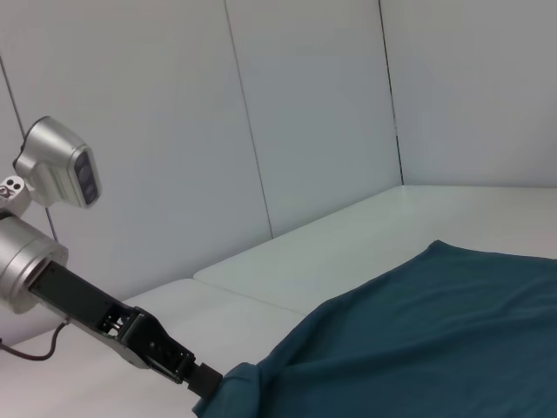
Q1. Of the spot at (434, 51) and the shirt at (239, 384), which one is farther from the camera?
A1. spot at (434, 51)

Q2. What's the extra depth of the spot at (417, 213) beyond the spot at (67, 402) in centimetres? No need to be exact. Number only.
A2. 43

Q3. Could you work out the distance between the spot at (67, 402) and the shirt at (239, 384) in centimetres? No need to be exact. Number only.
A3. 21

